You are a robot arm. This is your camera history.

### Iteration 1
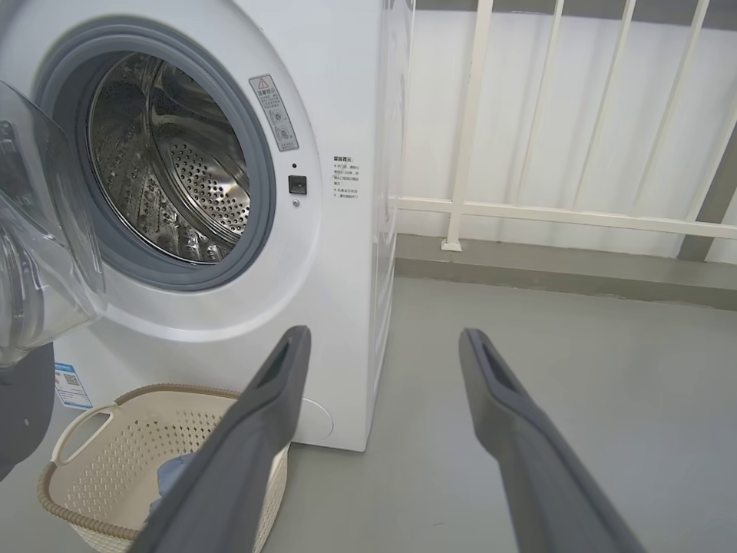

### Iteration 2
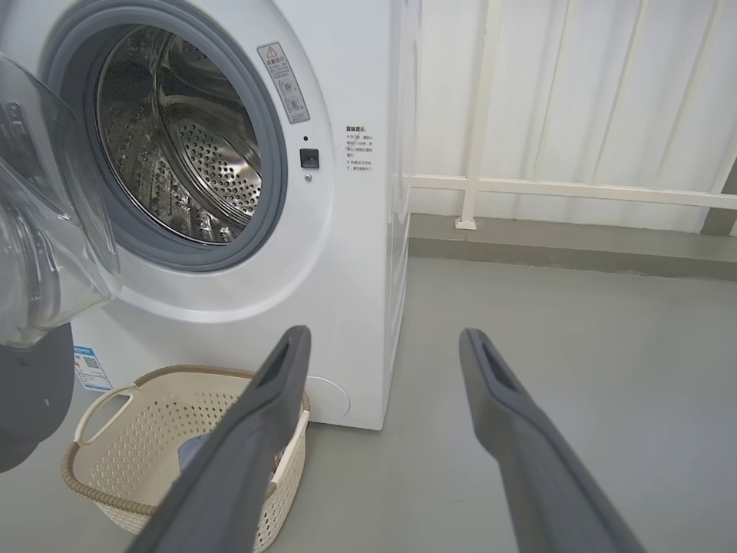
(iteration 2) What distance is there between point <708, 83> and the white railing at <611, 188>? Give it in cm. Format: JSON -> {"value_cm": 34}
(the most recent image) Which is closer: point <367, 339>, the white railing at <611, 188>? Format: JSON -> {"value": "point <367, 339>"}
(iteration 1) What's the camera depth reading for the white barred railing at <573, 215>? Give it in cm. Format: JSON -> {"value_cm": 115}
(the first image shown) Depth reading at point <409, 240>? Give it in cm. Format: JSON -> {"value_cm": 128}
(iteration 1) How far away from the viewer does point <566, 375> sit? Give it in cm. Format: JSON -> {"value_cm": 82}
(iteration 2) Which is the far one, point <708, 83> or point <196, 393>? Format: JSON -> {"value": "point <708, 83>"}
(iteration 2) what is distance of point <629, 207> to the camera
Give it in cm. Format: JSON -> {"value_cm": 120}
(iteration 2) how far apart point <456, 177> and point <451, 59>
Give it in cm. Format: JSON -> {"value_cm": 32}
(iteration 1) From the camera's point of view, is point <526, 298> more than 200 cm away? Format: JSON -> {"value": false}
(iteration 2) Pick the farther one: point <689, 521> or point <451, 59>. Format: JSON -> {"value": "point <451, 59>"}
